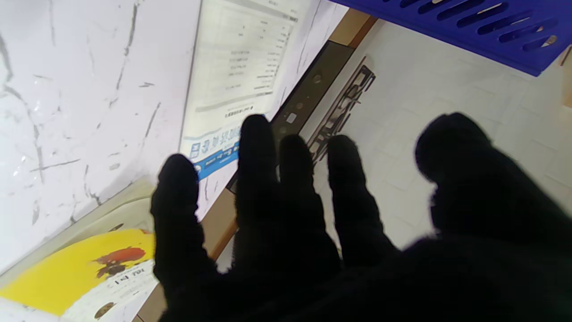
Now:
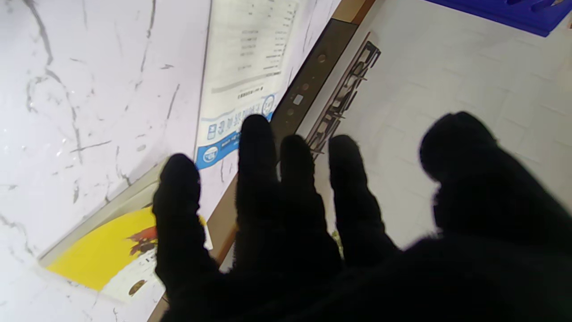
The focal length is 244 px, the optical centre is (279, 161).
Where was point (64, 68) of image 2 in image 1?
[26, 84]
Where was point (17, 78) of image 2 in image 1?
out of view
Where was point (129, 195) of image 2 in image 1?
[99, 215]
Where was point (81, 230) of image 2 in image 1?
[40, 253]
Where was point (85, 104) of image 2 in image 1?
[50, 122]
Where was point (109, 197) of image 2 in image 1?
[75, 217]
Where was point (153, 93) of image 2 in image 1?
[130, 111]
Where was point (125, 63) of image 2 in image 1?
[98, 81]
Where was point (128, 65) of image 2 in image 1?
[102, 83]
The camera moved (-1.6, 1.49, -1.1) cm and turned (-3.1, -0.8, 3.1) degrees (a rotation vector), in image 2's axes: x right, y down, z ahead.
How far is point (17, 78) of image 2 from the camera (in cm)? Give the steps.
In image 1: out of view, so can't triangulate
Depth ≈ 14.0 cm
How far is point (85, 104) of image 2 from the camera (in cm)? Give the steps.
In image 1: (50, 122)
Lens distortion: small
With the camera's turn undone = (50, 122) rotated by (3.1, 0.8, -3.1) degrees = (52, 121)
Parallax in x = 52 − 85 = -33 px
Pixels from centre = 52 − 279 = -227 px
Depth = (focal length × move right − pixels from centre × move ahead) / parallax = (244 × (-1.6) − (-227) × (-1.1)) / (-33) = (-390.4 − 249.7) / (-33) = -640.1 / (-33) = 19.4 cm
